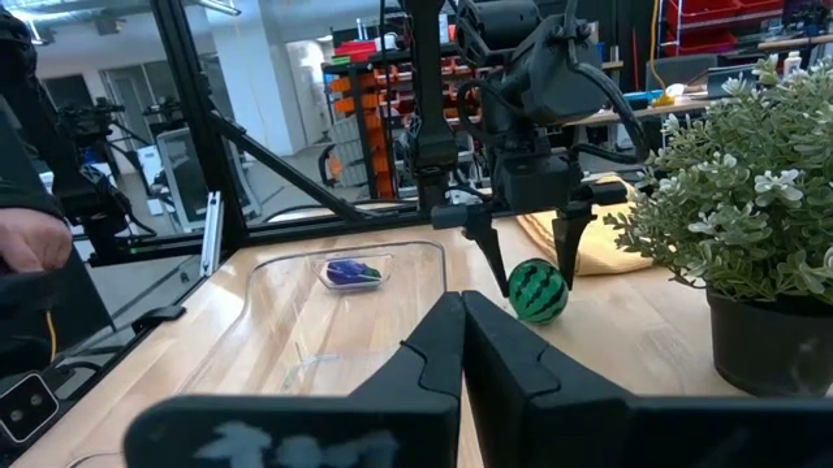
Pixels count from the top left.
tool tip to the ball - 30 centimetres.
